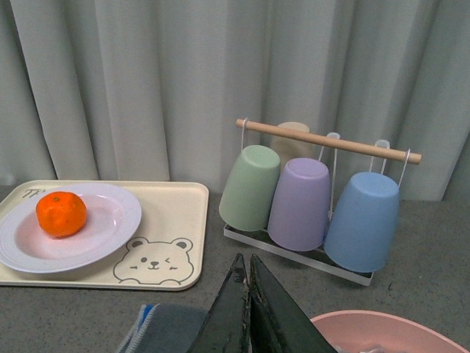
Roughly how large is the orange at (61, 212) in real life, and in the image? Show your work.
Physical size ≈ 7.2 cm
Endpoints: (55, 192), (69, 234)
Size in pixels = √((69 - 55)² + (234 - 192)²) = 44 px
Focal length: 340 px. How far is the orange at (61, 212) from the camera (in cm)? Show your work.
Distance = focal length · physical size / size in pixels = 340 · 7.2 / 44 = 55.6 cm
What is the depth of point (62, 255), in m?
0.517
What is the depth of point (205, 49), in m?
0.538
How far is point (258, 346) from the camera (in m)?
0.082
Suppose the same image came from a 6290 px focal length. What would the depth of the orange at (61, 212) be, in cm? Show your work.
Distance = focal length · physical size / size in pixels = 6290 · 7.2 / 44 = 1029.3 cm
